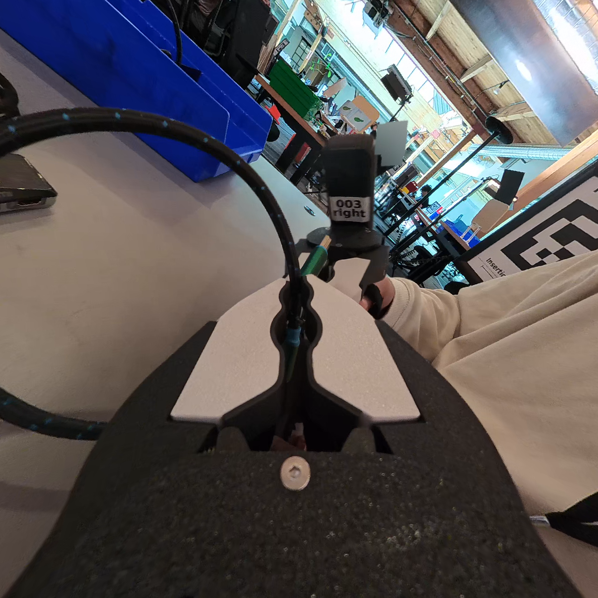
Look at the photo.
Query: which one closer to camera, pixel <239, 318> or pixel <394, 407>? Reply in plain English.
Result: The closer one is pixel <394, 407>.
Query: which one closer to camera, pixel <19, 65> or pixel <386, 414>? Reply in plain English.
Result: The closer one is pixel <386, 414>.
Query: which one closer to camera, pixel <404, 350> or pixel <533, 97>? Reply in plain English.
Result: The closer one is pixel <404, 350>.
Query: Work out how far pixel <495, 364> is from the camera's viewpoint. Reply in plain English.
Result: I'd estimate 27.2 centimeters.
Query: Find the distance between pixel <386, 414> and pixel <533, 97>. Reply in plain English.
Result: Just about 477.8 centimeters.
